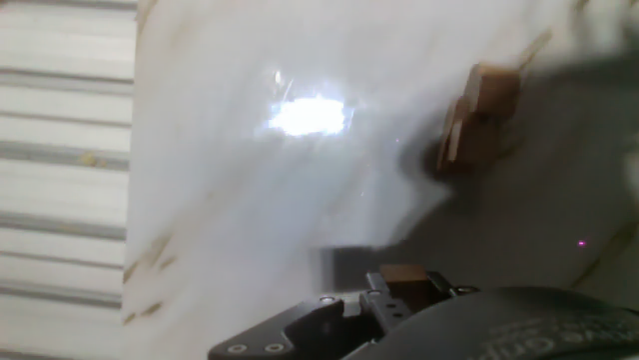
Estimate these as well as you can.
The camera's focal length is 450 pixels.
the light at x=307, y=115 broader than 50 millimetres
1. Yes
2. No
2.

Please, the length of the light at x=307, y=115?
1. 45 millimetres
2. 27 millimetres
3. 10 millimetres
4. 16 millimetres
1.

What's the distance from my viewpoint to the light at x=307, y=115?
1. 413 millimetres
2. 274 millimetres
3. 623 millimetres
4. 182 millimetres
2.

